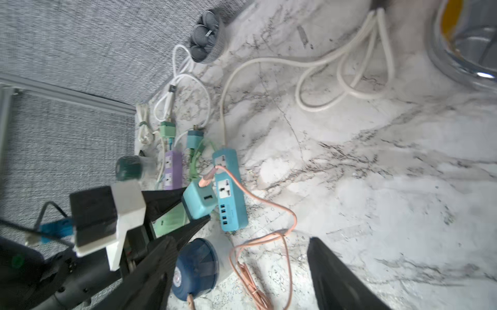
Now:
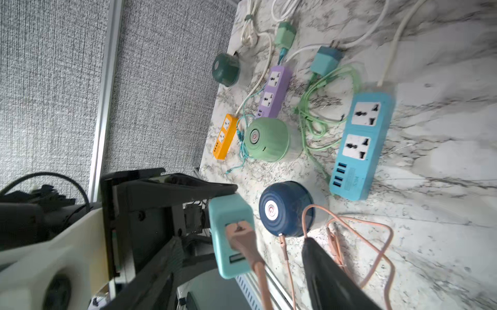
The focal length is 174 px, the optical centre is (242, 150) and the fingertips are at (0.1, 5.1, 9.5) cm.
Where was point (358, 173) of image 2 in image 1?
[231, 207]
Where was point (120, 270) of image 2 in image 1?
out of view
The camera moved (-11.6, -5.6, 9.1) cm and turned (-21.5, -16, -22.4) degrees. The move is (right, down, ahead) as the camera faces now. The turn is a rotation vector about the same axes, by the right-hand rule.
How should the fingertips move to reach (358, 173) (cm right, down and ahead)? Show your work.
Same point in image 1: (231, 207)
Lens distortion: small
Without the rotation = (231, 207) rotated by (21.5, 16, 22.4) degrees = (271, 142)
Shift in x = 271 - 358 = -87 px
Pixels from centre = 271 - 242 = 29 px
Depth = (focal length · move right - pixels from centre · move ahead) / shift = (174 · (-11.6) - 29 · 9.1) / (-87) = (-2018.4 - 263.9) / (-87) = -2282.3 / (-87) = 26.2 cm
Right of the camera ≈ 17.6 cm
Down from the camera ≈ 3.3 cm
Offset = (right, down, depth) - fingertips = (17.6, 3.3, 26.2) - (0.1, 5.1, 9.5) = (17.5, -1.8, 16.7) cm
If I closed now, would that point be between the fingertips? no
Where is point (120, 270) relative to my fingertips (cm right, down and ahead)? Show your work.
Same point in image 1: out of view, so can't triangulate
Depth by eye ≈ 12.9 cm
Right of the camera ≈ -9.0 cm
Down from the camera ≈ 8.4 cm
Offset = (right, down, depth) - fingertips = (-9.0, 8.4, 12.9) - (0.1, 5.1, 9.5) = (-9.1, 3.3, 3.4) cm
If I closed now, would that point be between the fingertips? no
